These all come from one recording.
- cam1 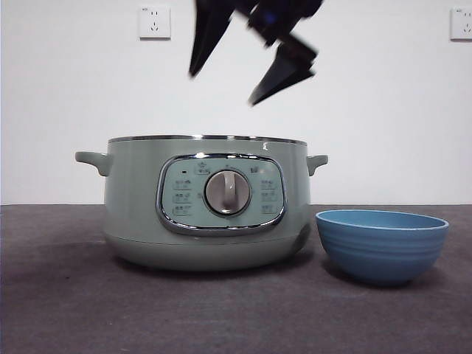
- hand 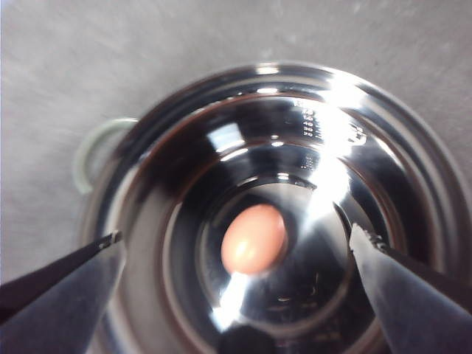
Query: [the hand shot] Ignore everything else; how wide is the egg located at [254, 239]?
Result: roughly 2.0 inches
